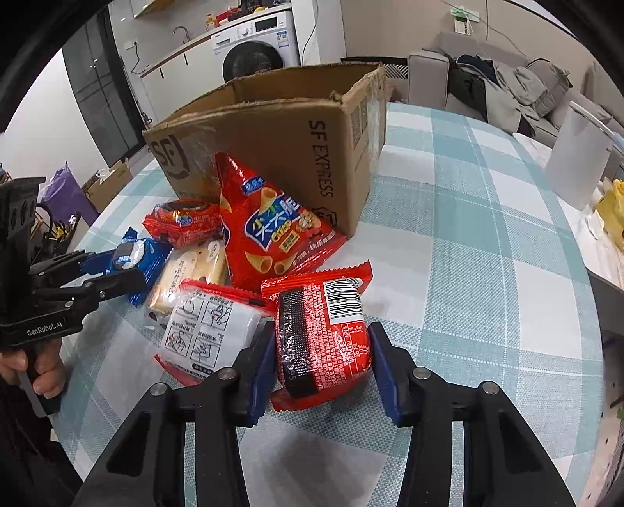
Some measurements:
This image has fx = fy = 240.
Input: Which one is more in the foreground, pixel [175, 400] or pixel [279, 213]?
Output: pixel [175, 400]
Input: what depth is pixel [280, 220] at
Output: roughly 5.9 inches
Input: How far is pixel [425, 254] from pixel [126, 190]?
Output: roughly 20.1 inches
Input: Estimate depth: pixel [425, 254].
Output: roughly 6.9 inches
